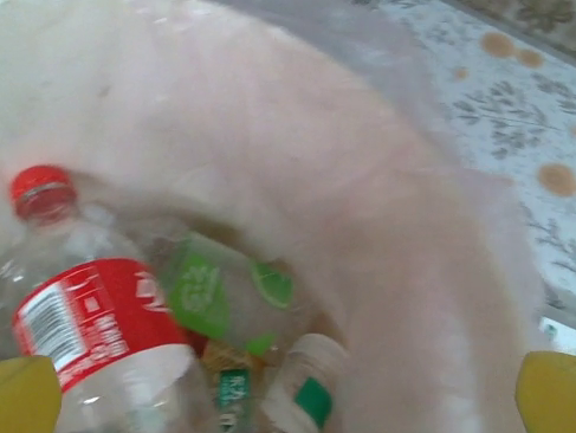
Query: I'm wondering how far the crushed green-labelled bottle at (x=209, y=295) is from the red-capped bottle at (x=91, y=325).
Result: 10.5 cm
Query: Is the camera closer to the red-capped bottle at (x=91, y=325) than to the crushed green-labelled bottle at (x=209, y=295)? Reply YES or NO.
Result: YES
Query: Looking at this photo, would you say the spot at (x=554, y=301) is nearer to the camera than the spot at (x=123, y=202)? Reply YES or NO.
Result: NO
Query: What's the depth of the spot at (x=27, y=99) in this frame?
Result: 19.7 cm
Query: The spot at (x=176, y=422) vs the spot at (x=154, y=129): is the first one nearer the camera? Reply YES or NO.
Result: YES
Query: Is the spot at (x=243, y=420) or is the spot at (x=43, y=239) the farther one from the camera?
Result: the spot at (x=243, y=420)
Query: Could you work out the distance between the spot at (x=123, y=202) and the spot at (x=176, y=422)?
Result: 14.4 cm
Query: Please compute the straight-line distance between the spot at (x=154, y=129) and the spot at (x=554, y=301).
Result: 39.4 cm
